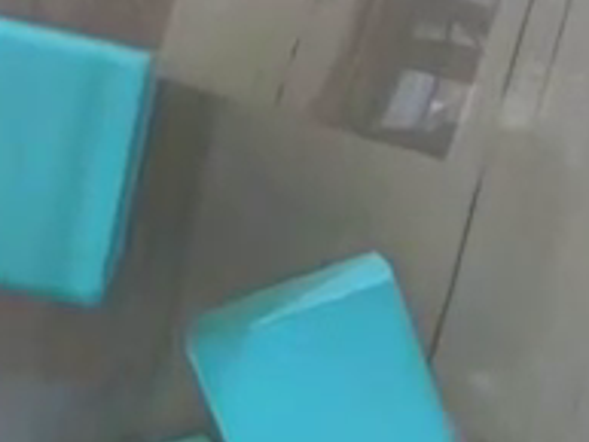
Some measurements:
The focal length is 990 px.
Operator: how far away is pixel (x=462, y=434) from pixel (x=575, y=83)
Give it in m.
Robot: 0.054 metres.
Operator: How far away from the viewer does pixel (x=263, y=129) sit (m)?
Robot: 0.143 metres.
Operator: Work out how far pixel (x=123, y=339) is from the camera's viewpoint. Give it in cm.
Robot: 14.6 centimetres.
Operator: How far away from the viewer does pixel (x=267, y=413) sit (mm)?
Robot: 129 millimetres.
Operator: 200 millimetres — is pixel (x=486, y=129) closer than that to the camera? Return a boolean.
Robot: True
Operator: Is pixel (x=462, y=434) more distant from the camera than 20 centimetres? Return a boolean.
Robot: False
